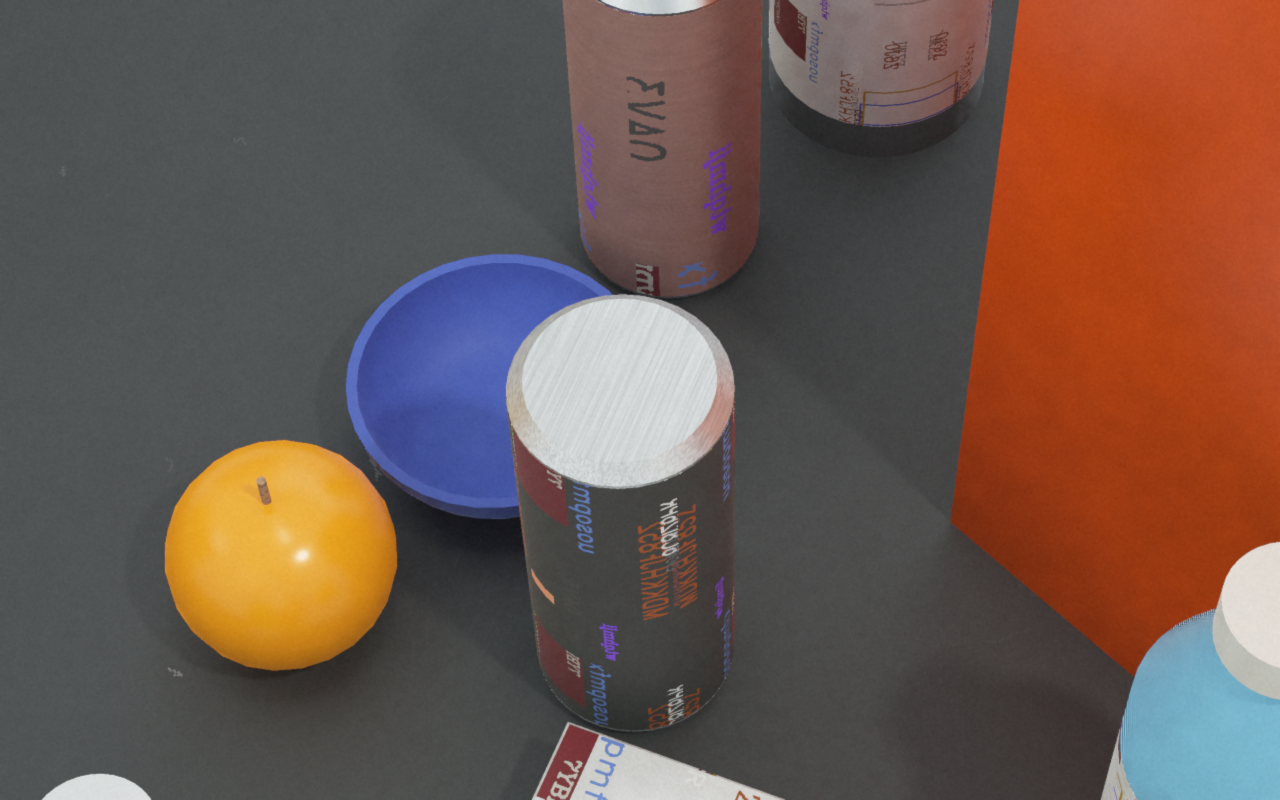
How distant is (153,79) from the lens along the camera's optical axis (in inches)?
34.00

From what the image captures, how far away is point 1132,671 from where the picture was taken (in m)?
0.741

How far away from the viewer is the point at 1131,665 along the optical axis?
29.10 inches

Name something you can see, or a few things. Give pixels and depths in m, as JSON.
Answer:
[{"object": "can", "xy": [627, 507], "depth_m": 0.635}]

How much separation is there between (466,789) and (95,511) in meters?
0.138

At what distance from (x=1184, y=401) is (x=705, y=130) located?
0.170 m

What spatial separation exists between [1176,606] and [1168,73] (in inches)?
7.24

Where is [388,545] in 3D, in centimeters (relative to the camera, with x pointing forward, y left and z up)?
(72.9, 6.6, -3.8)

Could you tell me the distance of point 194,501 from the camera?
2.366 feet

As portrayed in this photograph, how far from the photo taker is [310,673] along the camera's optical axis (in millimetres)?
750

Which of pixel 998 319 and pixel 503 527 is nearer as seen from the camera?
pixel 998 319

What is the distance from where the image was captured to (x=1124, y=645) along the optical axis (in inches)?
28.94

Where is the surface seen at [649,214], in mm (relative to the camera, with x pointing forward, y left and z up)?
(774, -3, 52)

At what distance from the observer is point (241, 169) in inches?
33.21

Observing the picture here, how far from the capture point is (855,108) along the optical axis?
82.1cm

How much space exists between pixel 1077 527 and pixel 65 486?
0.932 feet

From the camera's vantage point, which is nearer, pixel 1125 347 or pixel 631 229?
pixel 1125 347

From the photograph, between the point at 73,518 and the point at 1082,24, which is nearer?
the point at 1082,24
